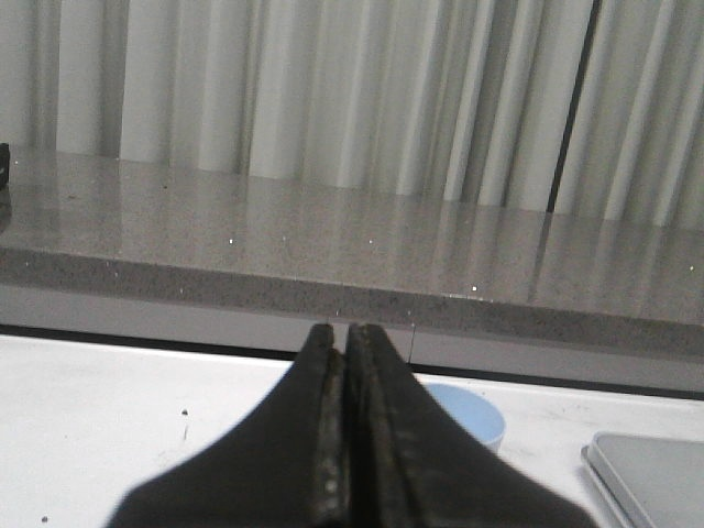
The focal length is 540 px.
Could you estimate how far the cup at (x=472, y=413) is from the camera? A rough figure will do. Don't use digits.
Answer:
sixteen inches
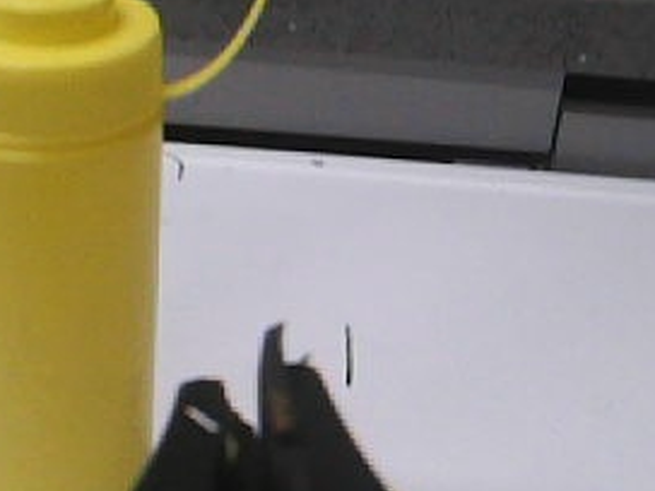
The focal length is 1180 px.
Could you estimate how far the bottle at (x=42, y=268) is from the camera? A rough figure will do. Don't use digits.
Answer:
eleven inches
